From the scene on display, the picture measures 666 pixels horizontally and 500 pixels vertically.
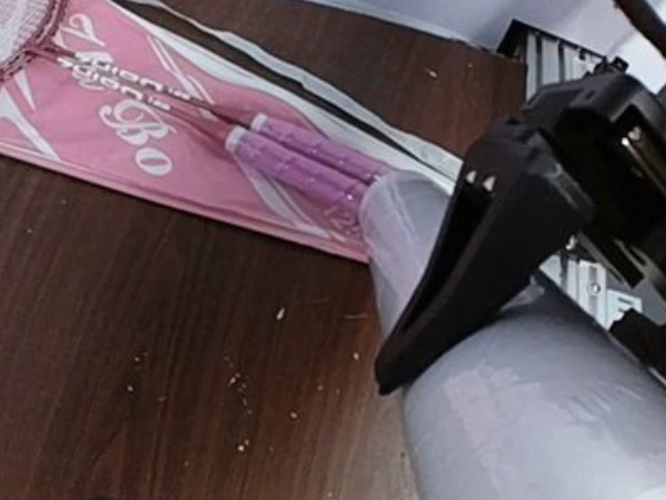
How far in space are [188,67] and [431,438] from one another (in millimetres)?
476

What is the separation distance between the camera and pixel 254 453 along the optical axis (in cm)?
37.0

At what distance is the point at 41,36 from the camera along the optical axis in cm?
50.3

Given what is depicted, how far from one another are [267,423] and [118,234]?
0.192m

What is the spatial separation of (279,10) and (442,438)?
0.564 metres

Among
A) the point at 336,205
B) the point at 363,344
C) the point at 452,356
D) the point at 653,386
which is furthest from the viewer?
the point at 336,205

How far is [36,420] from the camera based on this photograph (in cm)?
35.9

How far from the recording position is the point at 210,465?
363mm

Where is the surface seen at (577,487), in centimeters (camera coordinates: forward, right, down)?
(7.4, 3.7, 3.6)

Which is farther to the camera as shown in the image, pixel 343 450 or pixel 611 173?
pixel 343 450

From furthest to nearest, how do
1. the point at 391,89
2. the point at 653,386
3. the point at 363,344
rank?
the point at 391,89
the point at 363,344
the point at 653,386

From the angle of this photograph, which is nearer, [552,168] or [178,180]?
[552,168]

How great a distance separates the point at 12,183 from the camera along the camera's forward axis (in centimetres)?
44.5

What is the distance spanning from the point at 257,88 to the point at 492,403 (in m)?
0.447

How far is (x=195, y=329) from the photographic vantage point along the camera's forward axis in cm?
40.7

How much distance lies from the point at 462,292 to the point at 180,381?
302mm

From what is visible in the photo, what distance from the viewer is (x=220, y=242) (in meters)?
0.443

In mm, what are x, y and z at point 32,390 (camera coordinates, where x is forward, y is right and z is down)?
(368, -223, 98)

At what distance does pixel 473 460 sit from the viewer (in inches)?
3.90

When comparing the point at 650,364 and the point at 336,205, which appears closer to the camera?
the point at 650,364

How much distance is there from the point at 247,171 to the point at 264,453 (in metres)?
0.225

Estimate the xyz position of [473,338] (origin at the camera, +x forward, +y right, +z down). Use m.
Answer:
(0.136, 0.035, 0.022)

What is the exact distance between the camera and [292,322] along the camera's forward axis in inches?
16.53
